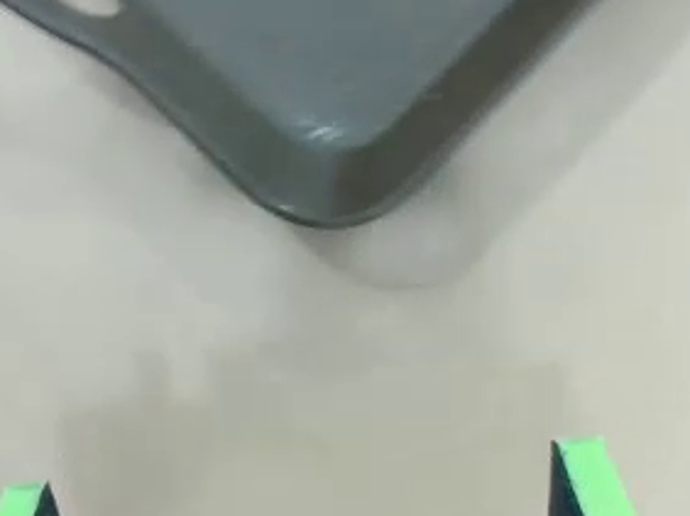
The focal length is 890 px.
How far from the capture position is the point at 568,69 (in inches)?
10.73

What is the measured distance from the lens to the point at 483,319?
0.27 m

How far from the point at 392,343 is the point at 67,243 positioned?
0.351 feet

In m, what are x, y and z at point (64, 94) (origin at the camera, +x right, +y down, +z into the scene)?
(-0.088, -0.052, 0.270)

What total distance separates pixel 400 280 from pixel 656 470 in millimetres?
107

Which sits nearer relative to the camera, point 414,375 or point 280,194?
point 280,194

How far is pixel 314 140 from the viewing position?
0.877 ft

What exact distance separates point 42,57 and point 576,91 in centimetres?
17.1

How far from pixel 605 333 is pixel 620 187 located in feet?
0.15

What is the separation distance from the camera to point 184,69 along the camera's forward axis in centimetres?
25.8

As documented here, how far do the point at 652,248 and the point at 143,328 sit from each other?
0.16 m

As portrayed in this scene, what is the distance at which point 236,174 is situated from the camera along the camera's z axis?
244mm

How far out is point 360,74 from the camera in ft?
0.88

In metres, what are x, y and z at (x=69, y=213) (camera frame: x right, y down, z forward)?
(-0.086, -0.014, 0.271)

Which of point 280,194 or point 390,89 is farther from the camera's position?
point 390,89

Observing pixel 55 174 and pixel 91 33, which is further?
pixel 55 174

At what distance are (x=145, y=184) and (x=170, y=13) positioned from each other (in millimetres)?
55

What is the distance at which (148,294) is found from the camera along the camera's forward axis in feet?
0.89

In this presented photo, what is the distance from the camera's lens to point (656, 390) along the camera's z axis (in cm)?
27.6

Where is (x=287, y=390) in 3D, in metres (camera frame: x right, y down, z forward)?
(-0.017, 0.041, 0.273)

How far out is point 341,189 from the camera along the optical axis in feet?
0.83
